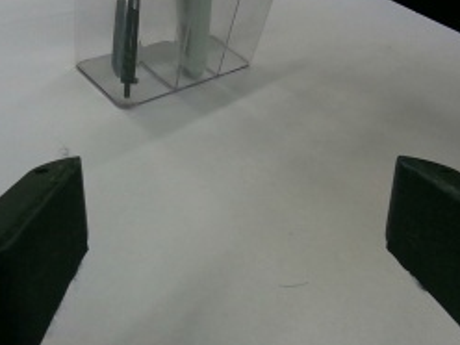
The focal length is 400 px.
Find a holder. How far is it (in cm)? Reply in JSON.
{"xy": [169, 10], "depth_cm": 22.1}
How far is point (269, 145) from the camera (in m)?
0.255
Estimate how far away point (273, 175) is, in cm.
23.5
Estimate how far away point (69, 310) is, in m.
0.153
